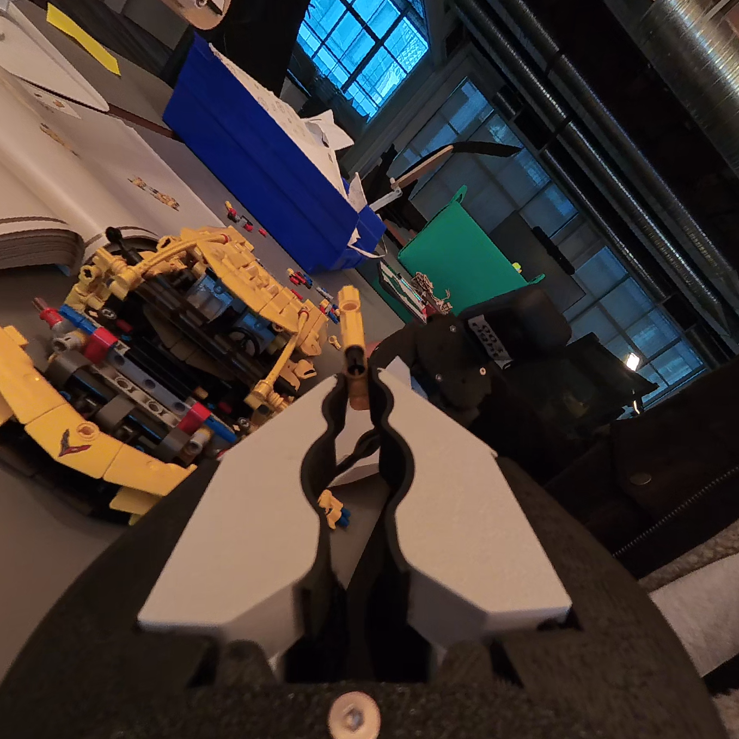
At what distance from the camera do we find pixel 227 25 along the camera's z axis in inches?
48.51

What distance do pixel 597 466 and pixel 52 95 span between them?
0.557 metres

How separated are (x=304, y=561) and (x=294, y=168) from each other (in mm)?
567

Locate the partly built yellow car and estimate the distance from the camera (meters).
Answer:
[159, 362], 0.202 meters

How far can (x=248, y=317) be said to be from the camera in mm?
274

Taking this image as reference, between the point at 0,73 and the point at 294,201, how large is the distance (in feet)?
0.966

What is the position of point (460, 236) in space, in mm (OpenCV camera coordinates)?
(293, -413, 1484)

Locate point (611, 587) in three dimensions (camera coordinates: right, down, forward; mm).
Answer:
(38, 35, 66)

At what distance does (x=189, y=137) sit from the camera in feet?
1.926

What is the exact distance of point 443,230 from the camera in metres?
1.501

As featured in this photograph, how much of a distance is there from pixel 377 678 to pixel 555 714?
6.30 inches

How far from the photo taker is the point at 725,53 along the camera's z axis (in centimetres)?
294.9

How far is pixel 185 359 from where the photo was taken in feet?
0.659

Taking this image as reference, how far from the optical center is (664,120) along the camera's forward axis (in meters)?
4.417

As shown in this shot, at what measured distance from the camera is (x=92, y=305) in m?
0.219
